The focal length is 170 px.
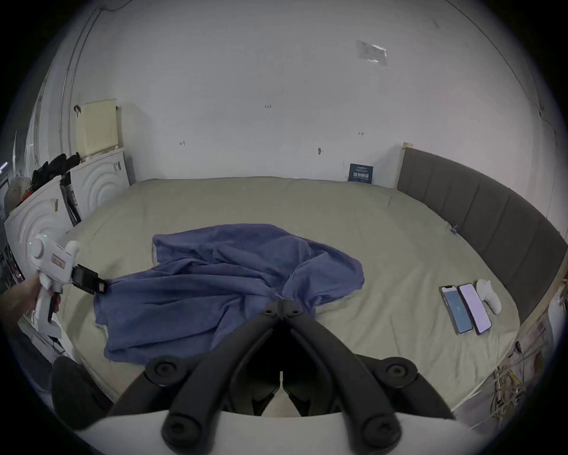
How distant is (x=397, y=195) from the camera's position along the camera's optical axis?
2.686 feet

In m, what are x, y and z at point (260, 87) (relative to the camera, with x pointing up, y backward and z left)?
(0.877, -0.804, 0.149)

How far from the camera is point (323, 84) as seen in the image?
77.9 centimetres

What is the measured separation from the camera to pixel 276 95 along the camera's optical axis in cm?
83.6

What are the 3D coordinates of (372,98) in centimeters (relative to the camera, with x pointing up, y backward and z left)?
(85.2, -78.7, -58.4)

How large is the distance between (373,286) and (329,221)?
27.8 centimetres

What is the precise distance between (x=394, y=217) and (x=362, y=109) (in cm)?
77.5

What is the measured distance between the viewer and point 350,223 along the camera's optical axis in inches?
21.64

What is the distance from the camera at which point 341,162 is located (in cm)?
104.3

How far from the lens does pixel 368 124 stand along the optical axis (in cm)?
88.9

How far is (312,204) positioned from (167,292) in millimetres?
587

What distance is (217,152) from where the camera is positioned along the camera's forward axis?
1.04 meters

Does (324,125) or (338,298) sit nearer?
(338,298)

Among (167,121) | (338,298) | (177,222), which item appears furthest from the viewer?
(167,121)

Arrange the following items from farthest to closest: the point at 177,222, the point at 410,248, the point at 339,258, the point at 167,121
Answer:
1. the point at 167,121
2. the point at 177,222
3. the point at 410,248
4. the point at 339,258

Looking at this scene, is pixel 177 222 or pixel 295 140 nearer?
pixel 177 222

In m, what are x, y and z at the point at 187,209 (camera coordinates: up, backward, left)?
(0.076, -0.611, 0.395)

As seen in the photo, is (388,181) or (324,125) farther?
(388,181)

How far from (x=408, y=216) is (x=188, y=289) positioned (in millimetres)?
800

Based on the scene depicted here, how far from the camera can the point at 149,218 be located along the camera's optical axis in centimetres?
53.8

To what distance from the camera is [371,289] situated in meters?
0.32

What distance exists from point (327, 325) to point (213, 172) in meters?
1.18

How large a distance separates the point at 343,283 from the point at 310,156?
0.94m
